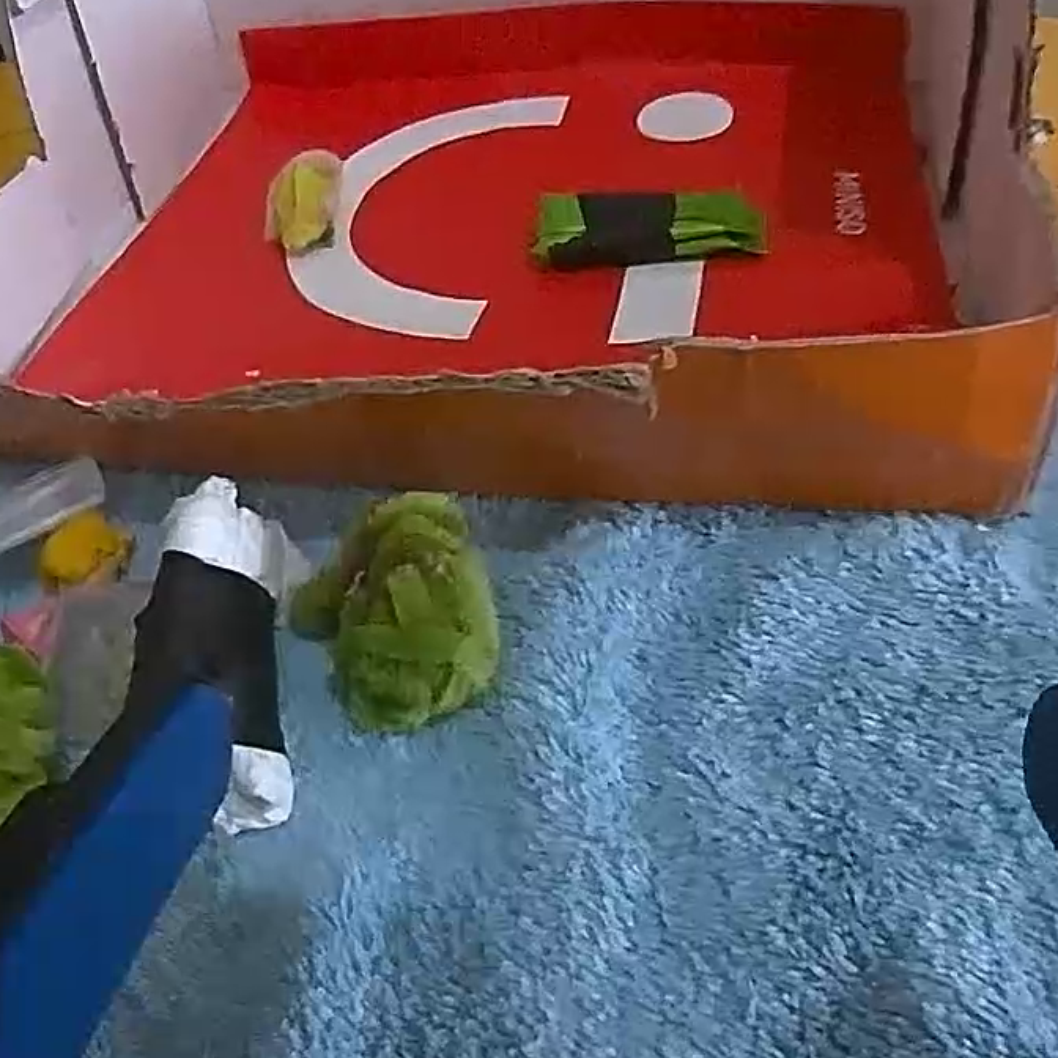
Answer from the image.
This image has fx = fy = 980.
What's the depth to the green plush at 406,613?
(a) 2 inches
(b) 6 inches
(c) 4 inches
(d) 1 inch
b
